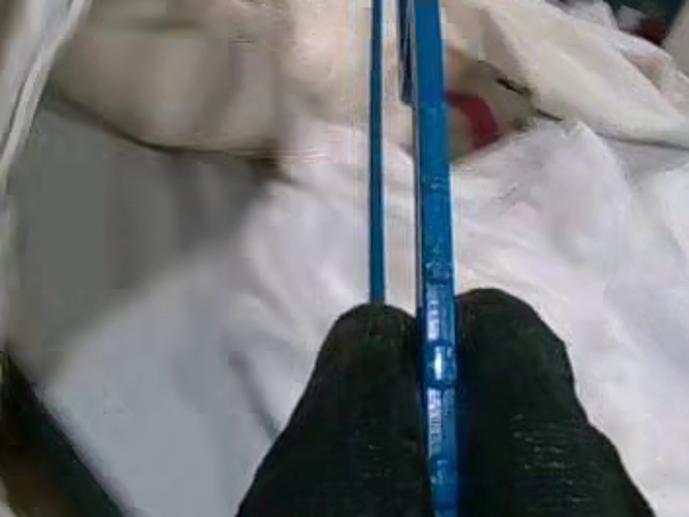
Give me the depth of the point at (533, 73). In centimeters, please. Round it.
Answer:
43cm
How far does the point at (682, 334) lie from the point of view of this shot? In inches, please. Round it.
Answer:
10in
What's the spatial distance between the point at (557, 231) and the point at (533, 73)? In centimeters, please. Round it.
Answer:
19cm
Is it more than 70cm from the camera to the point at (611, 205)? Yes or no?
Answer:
No
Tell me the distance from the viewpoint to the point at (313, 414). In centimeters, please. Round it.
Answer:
7cm
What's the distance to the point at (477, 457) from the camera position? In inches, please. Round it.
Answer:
3in
